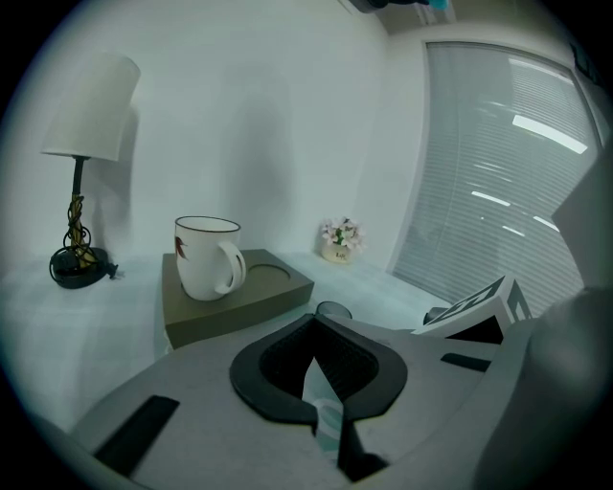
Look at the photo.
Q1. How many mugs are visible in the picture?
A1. There is one mug.

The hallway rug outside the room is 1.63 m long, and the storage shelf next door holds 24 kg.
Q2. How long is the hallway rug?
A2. The hallway rug is 1.63 m long.

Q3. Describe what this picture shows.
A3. A wide-angle view past a grey and black gripper shows a white table with a lamp, a mug on a brown block, a small pot of pink and white flowers, and a window with blinds to the right.

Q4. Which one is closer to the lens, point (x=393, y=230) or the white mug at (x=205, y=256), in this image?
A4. The white mug at (x=205, y=256)

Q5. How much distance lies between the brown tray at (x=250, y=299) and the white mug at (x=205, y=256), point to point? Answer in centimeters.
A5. Approx. 8.4 centimeters

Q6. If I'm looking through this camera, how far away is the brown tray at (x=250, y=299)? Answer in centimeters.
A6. Approx. 18.0 centimeters

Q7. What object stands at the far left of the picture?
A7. A table lamp

